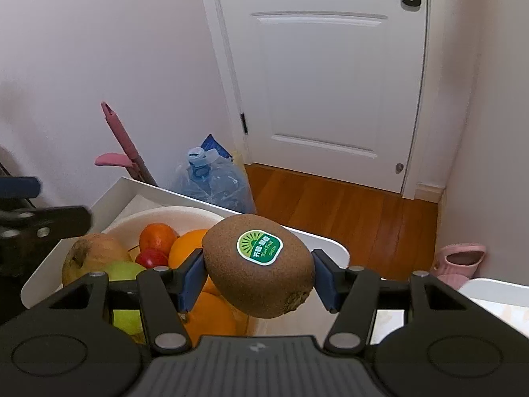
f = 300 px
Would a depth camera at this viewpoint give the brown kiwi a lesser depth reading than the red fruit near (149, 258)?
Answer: Yes.
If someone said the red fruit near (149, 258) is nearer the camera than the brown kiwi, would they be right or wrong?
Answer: Wrong.
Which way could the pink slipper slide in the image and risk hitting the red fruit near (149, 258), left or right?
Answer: Left.
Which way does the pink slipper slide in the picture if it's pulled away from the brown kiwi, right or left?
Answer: Right.
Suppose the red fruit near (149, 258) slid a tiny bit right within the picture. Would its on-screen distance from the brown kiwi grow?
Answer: No.
